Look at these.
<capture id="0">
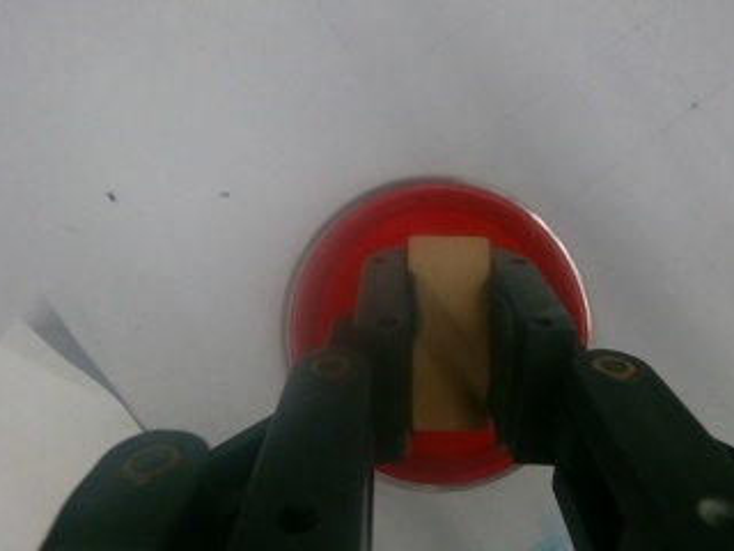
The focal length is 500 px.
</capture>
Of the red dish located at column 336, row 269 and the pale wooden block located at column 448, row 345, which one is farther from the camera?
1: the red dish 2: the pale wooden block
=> 1
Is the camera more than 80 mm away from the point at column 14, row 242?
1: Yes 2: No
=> 1
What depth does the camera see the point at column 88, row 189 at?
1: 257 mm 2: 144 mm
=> 2
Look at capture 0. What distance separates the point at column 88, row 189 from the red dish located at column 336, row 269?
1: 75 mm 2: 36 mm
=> 1
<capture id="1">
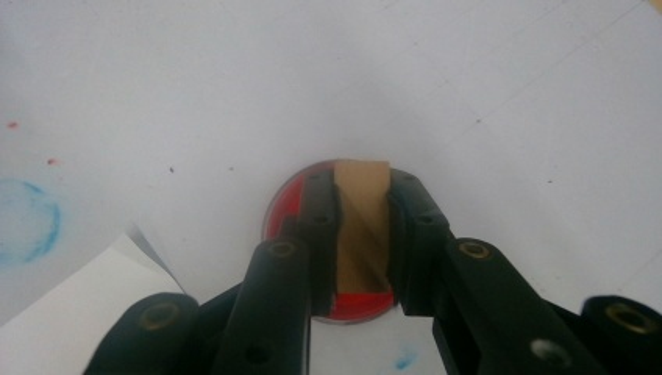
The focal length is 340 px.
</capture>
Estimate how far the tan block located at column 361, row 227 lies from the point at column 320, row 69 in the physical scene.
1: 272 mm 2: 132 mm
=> 2
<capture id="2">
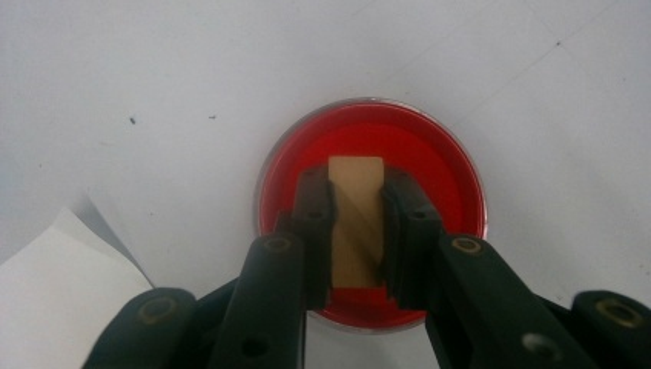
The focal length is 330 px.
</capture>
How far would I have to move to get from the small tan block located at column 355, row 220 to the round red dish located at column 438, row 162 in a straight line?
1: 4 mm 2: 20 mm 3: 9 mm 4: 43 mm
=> 4
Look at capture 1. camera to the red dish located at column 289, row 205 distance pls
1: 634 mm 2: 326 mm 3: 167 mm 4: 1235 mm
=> 3
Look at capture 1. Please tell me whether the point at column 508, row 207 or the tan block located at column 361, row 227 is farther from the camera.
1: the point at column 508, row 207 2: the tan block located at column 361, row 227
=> 1
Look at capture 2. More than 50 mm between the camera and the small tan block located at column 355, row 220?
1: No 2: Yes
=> 2
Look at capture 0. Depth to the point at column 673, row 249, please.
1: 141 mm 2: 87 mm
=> 1
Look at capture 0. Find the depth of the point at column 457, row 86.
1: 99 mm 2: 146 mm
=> 2
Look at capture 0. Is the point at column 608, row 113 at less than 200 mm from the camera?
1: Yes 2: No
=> 1
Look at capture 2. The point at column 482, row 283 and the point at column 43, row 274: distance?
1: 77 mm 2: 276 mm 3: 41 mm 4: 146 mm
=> 4
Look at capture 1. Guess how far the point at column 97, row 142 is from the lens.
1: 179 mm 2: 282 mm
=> 1
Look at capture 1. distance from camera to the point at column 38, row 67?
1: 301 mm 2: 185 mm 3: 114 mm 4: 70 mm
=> 2
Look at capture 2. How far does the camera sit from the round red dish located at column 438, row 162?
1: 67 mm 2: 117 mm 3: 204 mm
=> 2
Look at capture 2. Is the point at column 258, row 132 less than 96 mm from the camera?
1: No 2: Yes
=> 1
